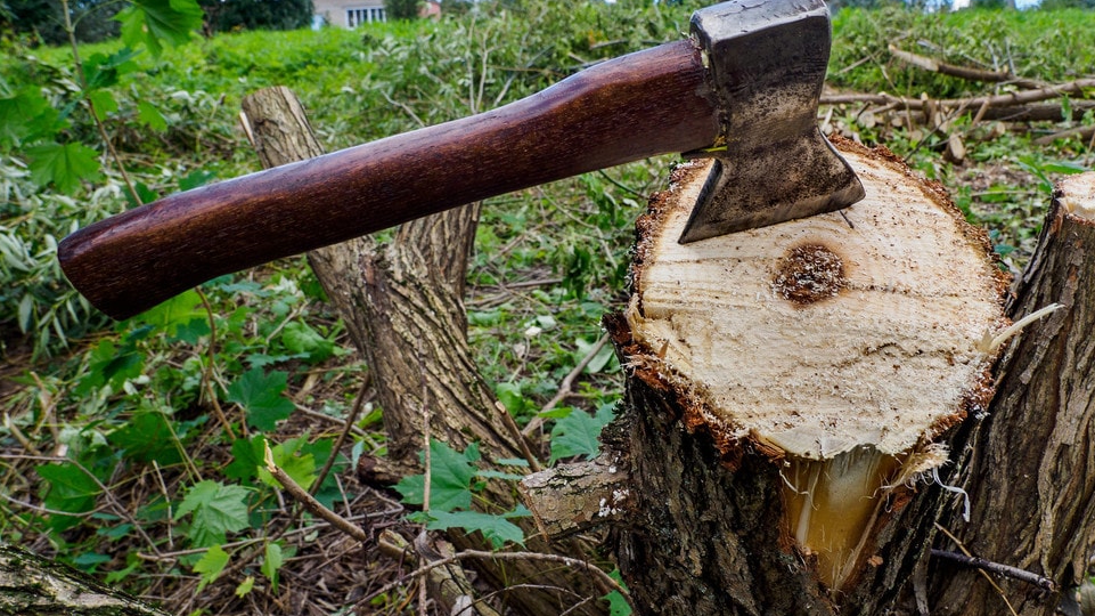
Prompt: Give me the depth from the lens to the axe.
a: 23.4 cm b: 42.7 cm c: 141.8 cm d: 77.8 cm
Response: b: 42.7 cm

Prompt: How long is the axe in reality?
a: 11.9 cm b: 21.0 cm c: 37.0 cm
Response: c: 37.0 cm

